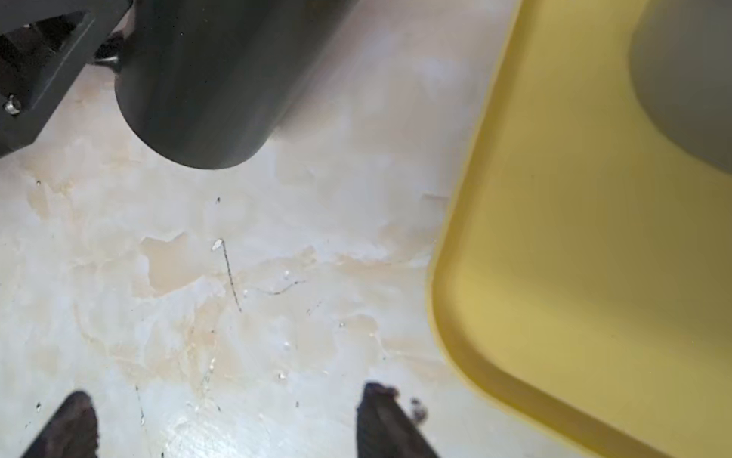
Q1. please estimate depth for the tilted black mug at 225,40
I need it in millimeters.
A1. roughly 159 mm

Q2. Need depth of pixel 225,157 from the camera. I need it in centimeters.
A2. roughly 20.8 cm

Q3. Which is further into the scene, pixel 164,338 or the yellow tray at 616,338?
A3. pixel 164,338

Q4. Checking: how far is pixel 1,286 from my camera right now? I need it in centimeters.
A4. roughly 29.1 cm

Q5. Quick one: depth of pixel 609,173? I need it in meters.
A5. roughly 0.216 m

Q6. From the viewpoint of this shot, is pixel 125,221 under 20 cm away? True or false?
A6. false

